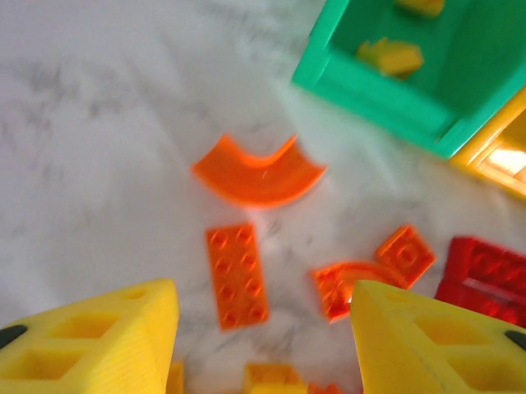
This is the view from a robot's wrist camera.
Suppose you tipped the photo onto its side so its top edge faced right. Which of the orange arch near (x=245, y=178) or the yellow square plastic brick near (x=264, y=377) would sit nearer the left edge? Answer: the yellow square plastic brick
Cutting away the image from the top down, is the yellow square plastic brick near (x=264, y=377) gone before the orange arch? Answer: no
